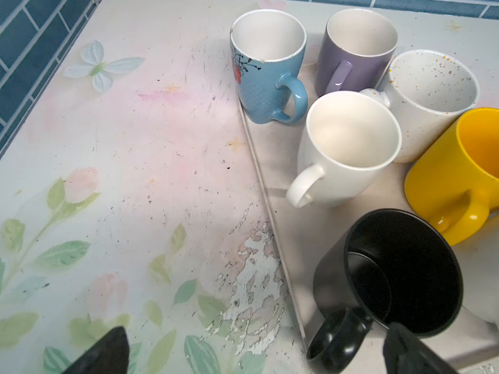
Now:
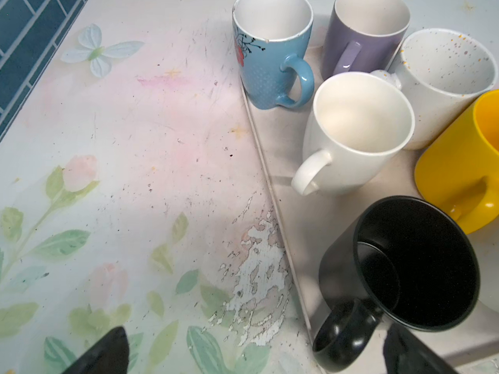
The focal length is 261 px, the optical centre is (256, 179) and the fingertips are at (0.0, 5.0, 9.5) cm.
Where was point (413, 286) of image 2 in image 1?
[403, 295]
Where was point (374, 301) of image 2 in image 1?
[364, 309]
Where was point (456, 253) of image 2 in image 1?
[441, 263]
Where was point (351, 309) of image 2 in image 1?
[343, 317]
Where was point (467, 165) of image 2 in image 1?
[452, 179]
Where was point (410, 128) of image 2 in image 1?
[397, 144]
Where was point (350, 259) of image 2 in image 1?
[341, 269]
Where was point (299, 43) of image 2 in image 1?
[293, 63]
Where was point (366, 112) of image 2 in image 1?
[356, 129]
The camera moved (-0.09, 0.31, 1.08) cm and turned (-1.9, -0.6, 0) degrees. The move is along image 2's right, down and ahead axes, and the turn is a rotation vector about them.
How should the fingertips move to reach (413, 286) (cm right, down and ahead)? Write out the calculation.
In image 1: (403, 295)
Lens distortion: small
Corrected for the turn = (403, 295) rotated by (1.9, 0.6, 0) degrees = (405, 285)
Disparity in x = 405 − 413 = -8 px, too small to triangulate
Estimated depth ≈ 22.8 cm
Right of the camera ≈ 13.8 cm
Down from the camera ≈ 8.8 cm
Offset = (right, down, depth) − fingertips = (13.8, 8.8, 22.8) − (0.0, 5.0, 9.5) = (13.8, 3.8, 13.3) cm
Between the fingers? no
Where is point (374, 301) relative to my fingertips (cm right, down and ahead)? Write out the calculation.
In image 1: (364, 309)
Lens distortion: small, but non-square pixels can throw off triangulation
Estimated depth ≈ 15.8 cm
Right of the camera ≈ 7.2 cm
Down from the camera ≈ 6.9 cm
Offset = (right, down, depth) − fingertips = (7.2, 6.9, 15.8) − (0.0, 5.0, 9.5) = (7.2, 1.9, 6.3) cm
Between the fingers? no
